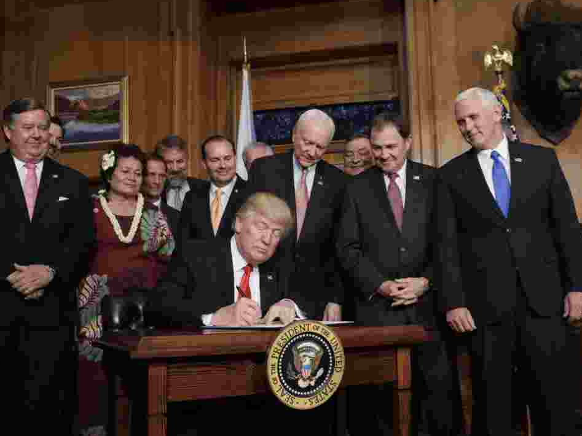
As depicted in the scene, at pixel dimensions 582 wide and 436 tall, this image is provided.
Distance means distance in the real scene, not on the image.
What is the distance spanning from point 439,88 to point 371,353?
336cm

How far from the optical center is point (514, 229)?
2.68 metres

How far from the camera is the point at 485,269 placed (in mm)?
2696

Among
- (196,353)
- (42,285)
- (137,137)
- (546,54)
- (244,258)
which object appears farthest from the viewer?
(137,137)

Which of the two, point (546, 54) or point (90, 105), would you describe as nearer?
point (546, 54)

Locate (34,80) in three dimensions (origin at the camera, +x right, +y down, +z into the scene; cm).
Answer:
(-228, -122, 586)

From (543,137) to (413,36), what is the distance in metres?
1.24

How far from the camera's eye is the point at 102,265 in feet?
10.7

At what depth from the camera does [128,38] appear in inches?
224

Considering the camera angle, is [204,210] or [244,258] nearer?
[244,258]

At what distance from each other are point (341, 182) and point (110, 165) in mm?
1202

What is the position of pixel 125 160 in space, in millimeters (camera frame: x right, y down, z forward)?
(-849, -295, 3394)

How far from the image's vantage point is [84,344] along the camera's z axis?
317 centimetres

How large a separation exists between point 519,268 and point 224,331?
139 centimetres

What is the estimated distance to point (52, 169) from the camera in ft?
10.3

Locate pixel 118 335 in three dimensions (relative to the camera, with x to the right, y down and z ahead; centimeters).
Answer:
(-48, 33, 183)

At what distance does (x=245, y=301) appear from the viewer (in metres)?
2.11

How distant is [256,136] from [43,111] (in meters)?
3.02

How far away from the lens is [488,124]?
278cm

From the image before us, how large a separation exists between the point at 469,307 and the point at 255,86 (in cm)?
378

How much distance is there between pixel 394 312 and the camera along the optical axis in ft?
9.24

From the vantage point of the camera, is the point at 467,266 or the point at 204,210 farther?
the point at 204,210

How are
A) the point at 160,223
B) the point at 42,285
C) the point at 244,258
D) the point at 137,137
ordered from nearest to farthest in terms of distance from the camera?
the point at 244,258, the point at 42,285, the point at 160,223, the point at 137,137
